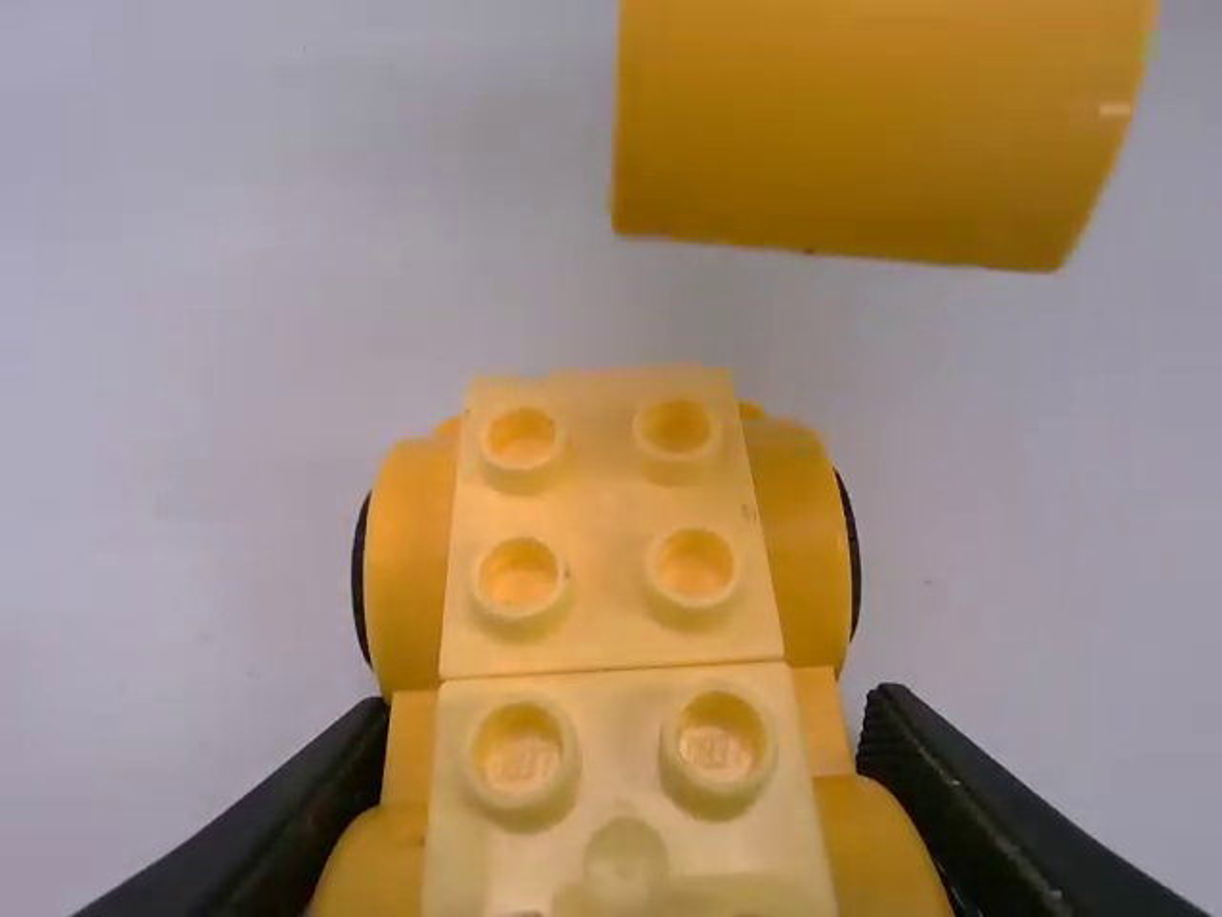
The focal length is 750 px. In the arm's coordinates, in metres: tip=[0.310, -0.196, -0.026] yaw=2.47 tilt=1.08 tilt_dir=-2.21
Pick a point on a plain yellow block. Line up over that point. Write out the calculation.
Plain yellow block: at (860, 125)
Where the gripper would land: (631, 736)
Offset right in the picture ≈ 0.019 m
Offset up in the picture ≈ 0.018 m
Picture right, in the arm's axes = (cos(yaw), sin(yaw)) = (cos(2.47), sin(2.47)) = (-0.783, 0.622)
Picture up, in the arm's axes = (-sin(yaw), cos(yaw)) = (-0.622, -0.783)
Move = offset right * picture right + offset up * picture up = 0.019 * (-0.783, 0.622) + 0.018 * (-0.622, -0.783) = (-0.026, -0.002) m
New position = tip + move = (0.310, -0.196) + (-0.026, -0.002) = (0.284, -0.198) m
Distance to move = sqrt((-0.026)^2 + (-0.002)^2) = 0.026 m
Lined up already (within 0.02 m)? 0.026 >= 0.02, so no
